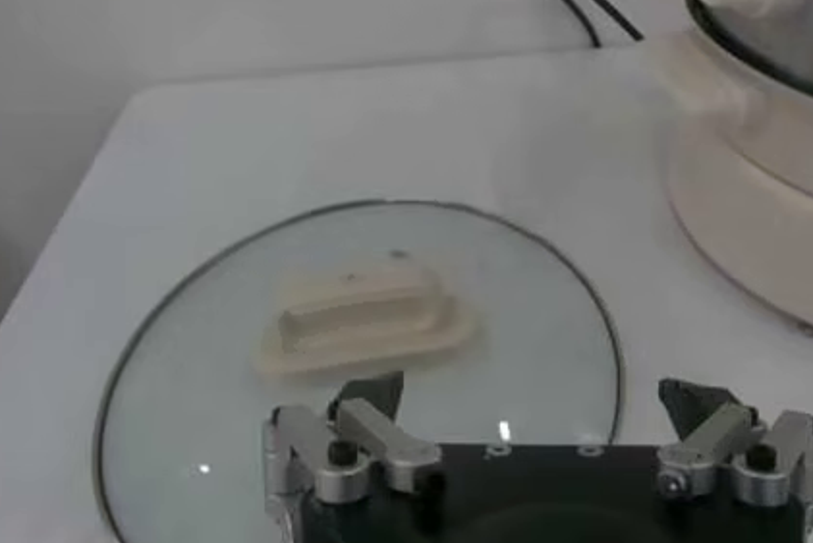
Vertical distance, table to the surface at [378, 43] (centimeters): 2.4
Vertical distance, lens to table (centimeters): 30.8
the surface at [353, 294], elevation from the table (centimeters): 6.1
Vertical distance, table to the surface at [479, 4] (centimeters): 5.5
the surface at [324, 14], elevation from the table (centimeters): 5.7
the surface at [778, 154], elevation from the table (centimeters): 10.6
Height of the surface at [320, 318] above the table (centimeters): 5.2
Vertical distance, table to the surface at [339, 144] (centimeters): 0.0
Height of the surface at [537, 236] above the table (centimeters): 0.0
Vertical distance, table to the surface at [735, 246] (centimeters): 3.3
